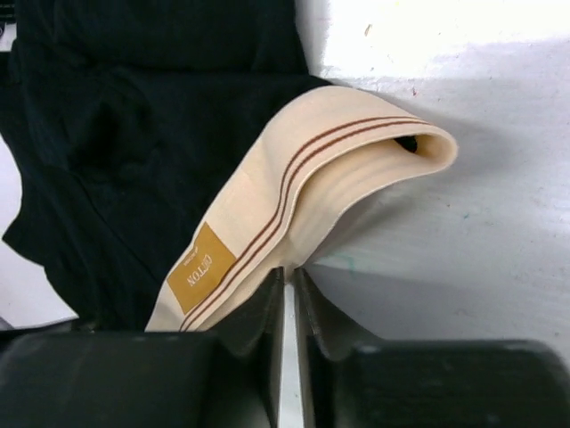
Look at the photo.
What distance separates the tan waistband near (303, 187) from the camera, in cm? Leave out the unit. 12.0
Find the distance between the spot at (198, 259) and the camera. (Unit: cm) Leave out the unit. 17.7
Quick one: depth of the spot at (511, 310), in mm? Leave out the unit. 108
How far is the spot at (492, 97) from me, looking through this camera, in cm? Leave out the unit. 9.5
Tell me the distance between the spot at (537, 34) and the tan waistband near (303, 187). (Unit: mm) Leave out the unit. 75
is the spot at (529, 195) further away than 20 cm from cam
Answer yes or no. no
